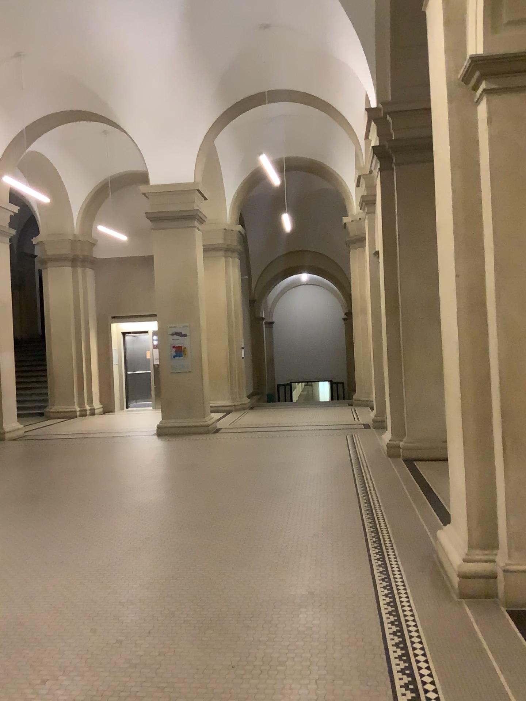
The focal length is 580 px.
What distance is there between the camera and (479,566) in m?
3.53

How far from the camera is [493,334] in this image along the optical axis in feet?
11.5

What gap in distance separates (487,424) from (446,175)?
1.59m

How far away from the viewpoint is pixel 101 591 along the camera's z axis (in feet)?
12.5

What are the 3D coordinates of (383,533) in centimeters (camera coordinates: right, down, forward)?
(96, 150, 457)

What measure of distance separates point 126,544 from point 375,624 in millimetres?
2251

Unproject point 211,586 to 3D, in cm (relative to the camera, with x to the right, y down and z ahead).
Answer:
(-33, 160, 381)

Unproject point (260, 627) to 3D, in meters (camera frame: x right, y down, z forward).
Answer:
(-0.01, 1.58, 3.23)

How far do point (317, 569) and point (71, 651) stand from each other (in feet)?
5.48

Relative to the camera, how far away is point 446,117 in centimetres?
368

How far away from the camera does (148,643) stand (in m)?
3.12

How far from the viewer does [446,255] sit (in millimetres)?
3678

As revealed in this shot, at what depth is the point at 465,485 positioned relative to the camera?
363 cm

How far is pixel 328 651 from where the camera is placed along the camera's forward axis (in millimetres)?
2947

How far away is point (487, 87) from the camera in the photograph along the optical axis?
3439 millimetres
